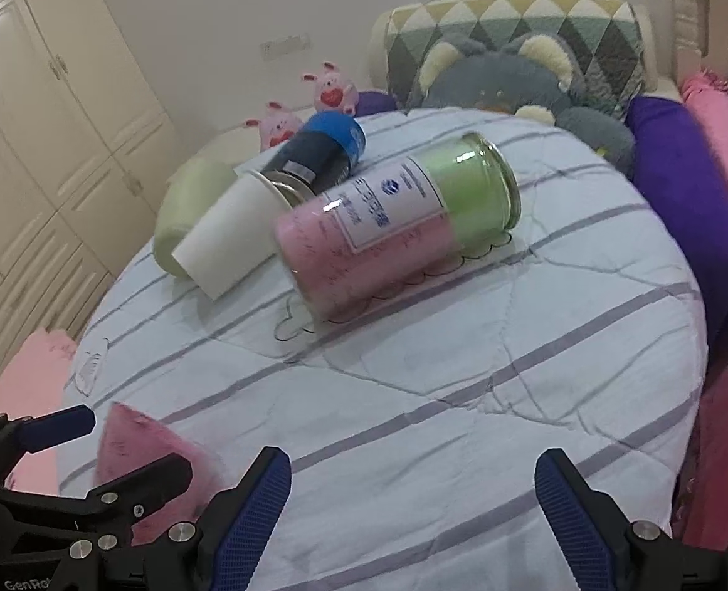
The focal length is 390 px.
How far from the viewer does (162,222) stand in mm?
307

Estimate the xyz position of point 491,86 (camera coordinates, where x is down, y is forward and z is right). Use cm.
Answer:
(-46.6, 72.2, 25.7)

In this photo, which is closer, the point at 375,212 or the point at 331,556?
the point at 331,556

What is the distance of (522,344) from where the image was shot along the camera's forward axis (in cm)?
17.4

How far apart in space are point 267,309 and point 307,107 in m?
1.426

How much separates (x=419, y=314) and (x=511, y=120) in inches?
10.14

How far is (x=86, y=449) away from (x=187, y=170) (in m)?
0.266

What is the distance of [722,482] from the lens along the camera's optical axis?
0.885 feet

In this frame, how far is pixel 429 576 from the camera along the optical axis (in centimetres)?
11.7

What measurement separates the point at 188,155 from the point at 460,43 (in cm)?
168.5

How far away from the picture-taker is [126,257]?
5.755 ft

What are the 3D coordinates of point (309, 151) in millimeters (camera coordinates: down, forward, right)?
(-117, 296, -46)

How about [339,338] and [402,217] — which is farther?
[339,338]

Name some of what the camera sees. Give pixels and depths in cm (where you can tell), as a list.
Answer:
- purple cushion [688, 201]: 38.3 cm
- patterned pillow [513, 26]
- grey plush bear [500, 82]: 71.0 cm

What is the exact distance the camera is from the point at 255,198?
26.9cm

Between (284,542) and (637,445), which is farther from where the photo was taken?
(284,542)

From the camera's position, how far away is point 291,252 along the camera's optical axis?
193mm

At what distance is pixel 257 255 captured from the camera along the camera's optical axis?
0.283 metres
